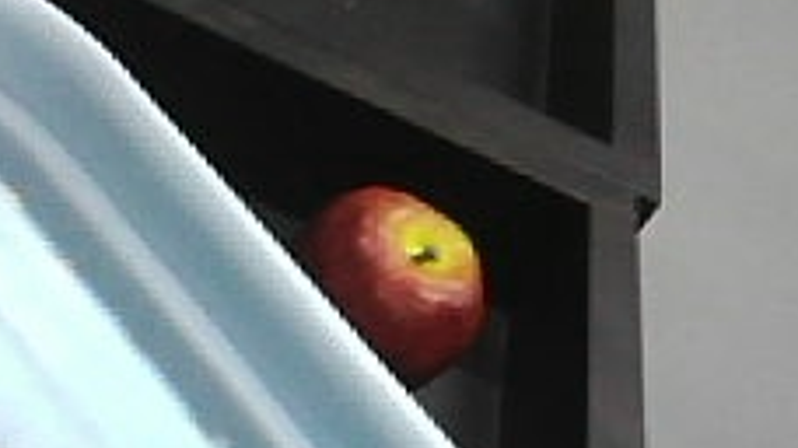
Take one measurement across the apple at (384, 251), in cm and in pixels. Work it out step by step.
Actual span ≈ 7.1 cm
Endpoints: (336, 196), (467, 346)
Span in pixels = √((467 − 336)² + (346 − 196)²) = 199 px
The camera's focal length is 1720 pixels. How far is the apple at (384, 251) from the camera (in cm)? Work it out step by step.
Distance = focal length × actual span ÷ span in pixels = 1720 × 7.1 ÷ 199 = 61.4 cm
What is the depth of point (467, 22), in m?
0.885
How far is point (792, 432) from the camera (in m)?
2.028
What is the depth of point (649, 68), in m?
0.811
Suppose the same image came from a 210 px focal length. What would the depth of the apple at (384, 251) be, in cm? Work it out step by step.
Distance = focal length × actual span ÷ span in pixels = 210 × 7.1 ÷ 199 = 7.5 cm
